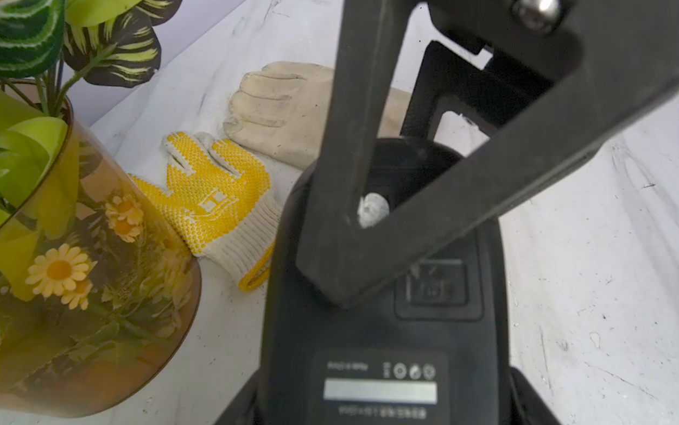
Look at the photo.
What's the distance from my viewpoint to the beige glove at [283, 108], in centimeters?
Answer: 42.6 centimetres
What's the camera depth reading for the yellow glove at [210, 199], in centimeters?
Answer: 39.0 centimetres
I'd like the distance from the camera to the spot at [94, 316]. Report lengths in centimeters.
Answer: 25.1 centimetres
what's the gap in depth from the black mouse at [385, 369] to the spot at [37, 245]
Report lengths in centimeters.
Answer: 13.0 centimetres
